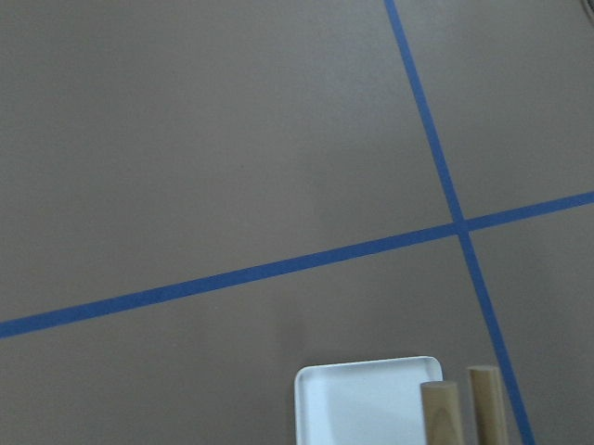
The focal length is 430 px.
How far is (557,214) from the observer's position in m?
0.37

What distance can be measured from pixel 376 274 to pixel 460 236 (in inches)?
3.16

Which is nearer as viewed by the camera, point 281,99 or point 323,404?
point 323,404

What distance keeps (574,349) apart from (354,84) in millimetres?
278

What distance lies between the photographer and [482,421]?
0.21m

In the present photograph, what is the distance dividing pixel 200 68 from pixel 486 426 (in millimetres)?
304

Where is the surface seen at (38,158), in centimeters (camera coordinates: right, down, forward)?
(-17.6, -4.5, 29.4)

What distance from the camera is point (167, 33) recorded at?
0.34 m

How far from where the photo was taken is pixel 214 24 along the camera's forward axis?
0.35 metres

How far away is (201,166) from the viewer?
1.037ft

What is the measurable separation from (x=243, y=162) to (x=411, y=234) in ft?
0.46

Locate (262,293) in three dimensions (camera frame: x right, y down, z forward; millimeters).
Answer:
(-25, 48, 303)

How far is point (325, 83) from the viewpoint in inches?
13.94

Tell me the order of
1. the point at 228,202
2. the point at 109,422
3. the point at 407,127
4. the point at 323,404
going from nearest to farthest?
the point at 109,422, the point at 323,404, the point at 228,202, the point at 407,127

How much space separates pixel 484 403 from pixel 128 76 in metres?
0.31

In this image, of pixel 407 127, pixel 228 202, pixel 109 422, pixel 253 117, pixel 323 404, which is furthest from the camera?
pixel 407 127

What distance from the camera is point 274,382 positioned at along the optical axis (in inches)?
11.43

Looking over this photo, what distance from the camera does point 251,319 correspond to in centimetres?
29.7

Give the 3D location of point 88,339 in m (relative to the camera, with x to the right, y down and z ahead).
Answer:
(-0.132, 0.073, 0.273)

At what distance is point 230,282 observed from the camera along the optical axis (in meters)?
0.30

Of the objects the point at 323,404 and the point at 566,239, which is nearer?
the point at 323,404

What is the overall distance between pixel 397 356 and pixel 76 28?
340 mm

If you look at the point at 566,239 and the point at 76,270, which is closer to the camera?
the point at 76,270
